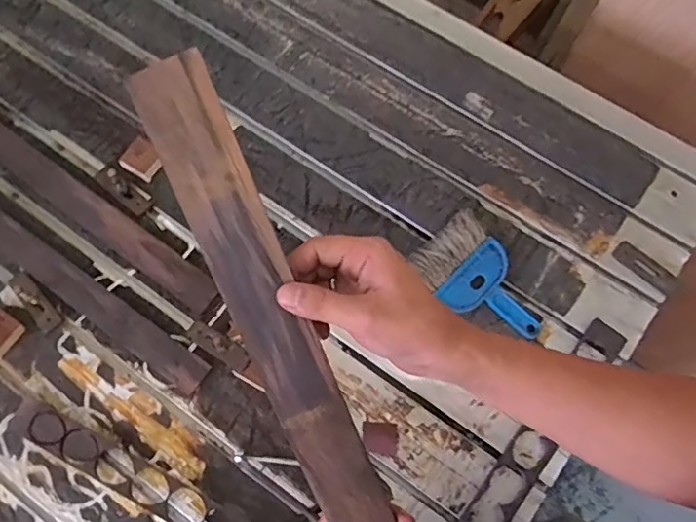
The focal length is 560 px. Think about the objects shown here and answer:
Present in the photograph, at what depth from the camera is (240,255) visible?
0.364 meters

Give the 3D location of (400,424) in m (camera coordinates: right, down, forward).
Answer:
(0.066, 0.213, 0.719)

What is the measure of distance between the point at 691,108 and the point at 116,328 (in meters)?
1.070

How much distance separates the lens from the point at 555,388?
39.0cm

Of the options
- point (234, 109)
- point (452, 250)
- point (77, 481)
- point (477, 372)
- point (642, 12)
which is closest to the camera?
point (477, 372)

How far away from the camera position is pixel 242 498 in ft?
2.175

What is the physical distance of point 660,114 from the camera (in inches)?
45.65

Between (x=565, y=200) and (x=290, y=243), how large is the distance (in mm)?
403

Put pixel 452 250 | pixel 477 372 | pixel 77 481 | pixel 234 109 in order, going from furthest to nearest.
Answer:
pixel 234 109
pixel 452 250
pixel 77 481
pixel 477 372

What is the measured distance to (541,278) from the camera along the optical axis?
2.660 feet

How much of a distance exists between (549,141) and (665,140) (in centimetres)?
16.7

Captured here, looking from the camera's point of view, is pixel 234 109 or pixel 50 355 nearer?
pixel 50 355

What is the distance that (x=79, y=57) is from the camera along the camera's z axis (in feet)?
2.939

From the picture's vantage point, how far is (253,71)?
90.8 centimetres

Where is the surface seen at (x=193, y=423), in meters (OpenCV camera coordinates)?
(-0.203, 0.213, 0.702)

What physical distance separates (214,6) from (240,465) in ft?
2.391

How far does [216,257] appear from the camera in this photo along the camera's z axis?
0.363 m

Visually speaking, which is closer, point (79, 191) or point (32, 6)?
point (79, 191)

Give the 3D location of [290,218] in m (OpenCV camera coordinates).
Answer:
(-0.085, -0.059, 0.820)

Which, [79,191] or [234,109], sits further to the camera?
[234,109]

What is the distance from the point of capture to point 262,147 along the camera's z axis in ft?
2.816

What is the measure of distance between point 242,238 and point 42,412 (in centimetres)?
50.5

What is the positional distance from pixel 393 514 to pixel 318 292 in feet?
0.615
